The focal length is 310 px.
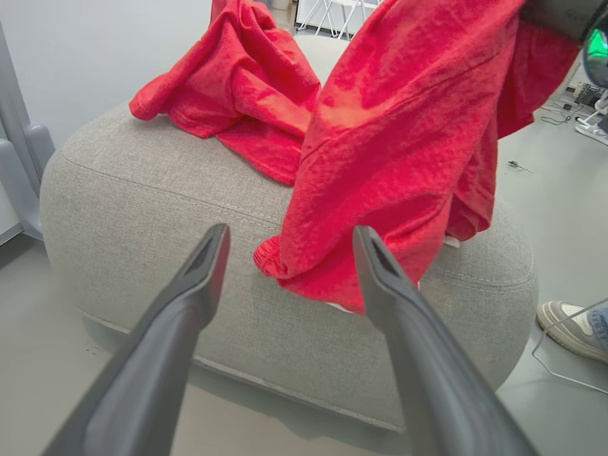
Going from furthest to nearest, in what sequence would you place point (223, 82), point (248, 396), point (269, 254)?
1. point (248, 396)
2. point (223, 82)
3. point (269, 254)

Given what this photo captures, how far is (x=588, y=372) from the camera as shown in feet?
1.944

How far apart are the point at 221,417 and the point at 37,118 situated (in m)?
0.615

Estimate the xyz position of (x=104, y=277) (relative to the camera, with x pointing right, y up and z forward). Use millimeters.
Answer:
(-213, -53, 315)

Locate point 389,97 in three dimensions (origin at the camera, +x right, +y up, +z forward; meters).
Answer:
(0.052, 0.080, 0.197)

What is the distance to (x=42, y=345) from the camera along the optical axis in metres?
0.422

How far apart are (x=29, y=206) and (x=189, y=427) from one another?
481 millimetres

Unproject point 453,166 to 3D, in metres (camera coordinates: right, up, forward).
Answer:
(0.086, 0.035, 0.185)

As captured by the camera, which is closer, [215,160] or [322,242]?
[322,242]

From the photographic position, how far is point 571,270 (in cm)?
89.7

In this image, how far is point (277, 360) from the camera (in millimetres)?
320

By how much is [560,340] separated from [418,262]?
0.652m

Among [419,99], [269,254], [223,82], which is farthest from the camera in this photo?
[223,82]

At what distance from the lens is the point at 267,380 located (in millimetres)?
349

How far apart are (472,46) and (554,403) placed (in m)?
0.635

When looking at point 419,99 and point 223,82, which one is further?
point 223,82

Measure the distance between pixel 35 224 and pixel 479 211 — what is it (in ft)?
2.210

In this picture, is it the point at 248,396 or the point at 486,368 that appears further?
the point at 248,396

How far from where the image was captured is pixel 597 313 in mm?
617

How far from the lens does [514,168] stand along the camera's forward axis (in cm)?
150.3

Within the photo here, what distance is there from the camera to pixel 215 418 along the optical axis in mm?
392

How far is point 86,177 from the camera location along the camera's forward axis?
29.5 cm

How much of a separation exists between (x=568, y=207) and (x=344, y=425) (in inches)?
52.42
